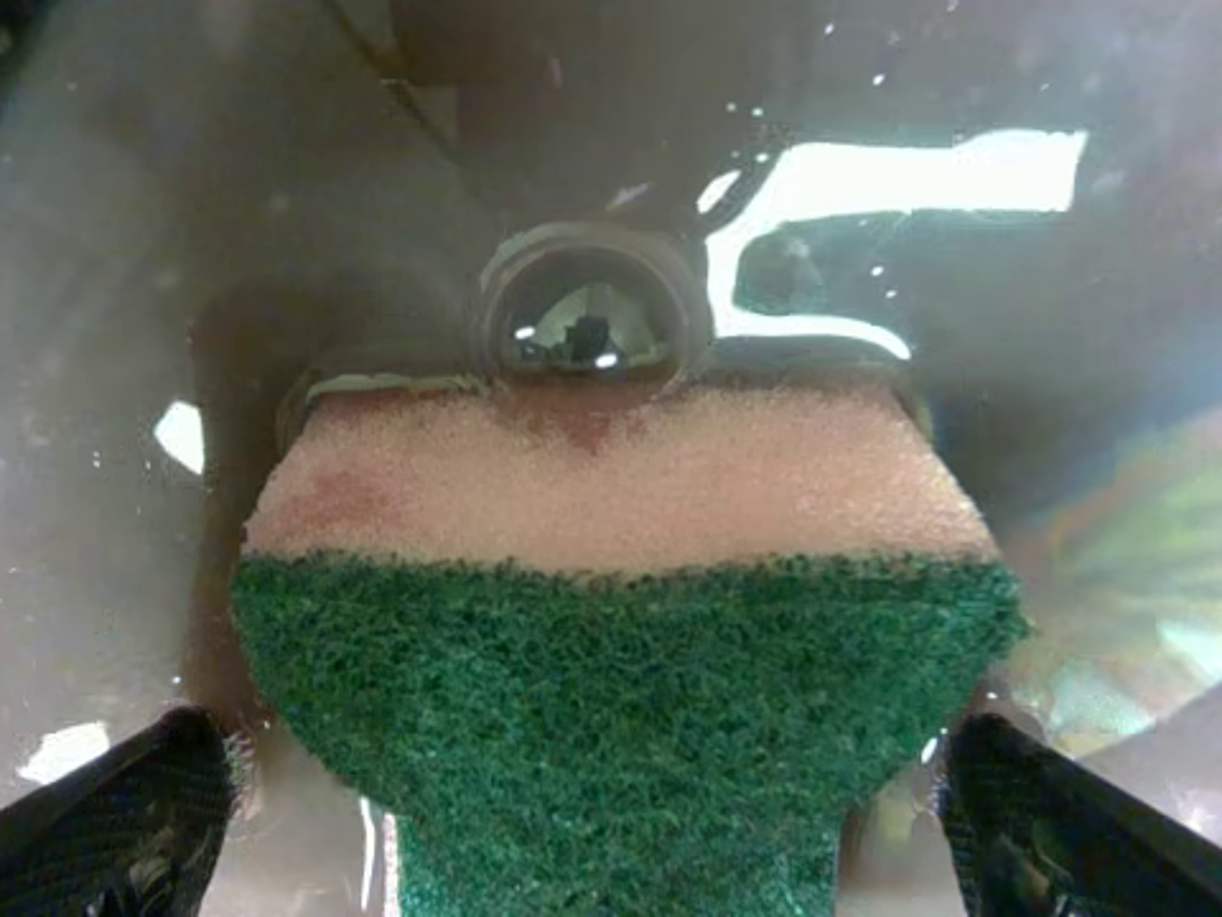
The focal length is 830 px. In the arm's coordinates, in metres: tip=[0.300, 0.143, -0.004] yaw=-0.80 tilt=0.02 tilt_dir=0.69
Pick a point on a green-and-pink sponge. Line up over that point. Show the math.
Green-and-pink sponge: pixel (612, 612)
Where the gripper would land: (580, 754)
Gap right in the picture: about 0.002 m
Gap up in the picture: about 0.034 m
Picture right, in the arm's axes = (cos(yaw), sin(yaw)) = (cos(-0.80), sin(-0.80)) = (0.697, -0.717)
Picture up, in the arm's axes = (-sin(yaw), cos(yaw)) = (0.717, 0.697)
Move = gap right * picture right + gap up * picture up = 0.002 * (0.697, -0.717) + 0.034 * (0.717, 0.697) = (0.026, 0.022) m
Goal = tip + move = (0.300, 0.143) + (0.026, 0.022) = (0.326, 0.165) m
Length of the move = sqrt(0.026^2 + 0.022^2) = 0.034 m
Lined up before moving (within 0.02 m)? 0.034 >= 0.02, so no
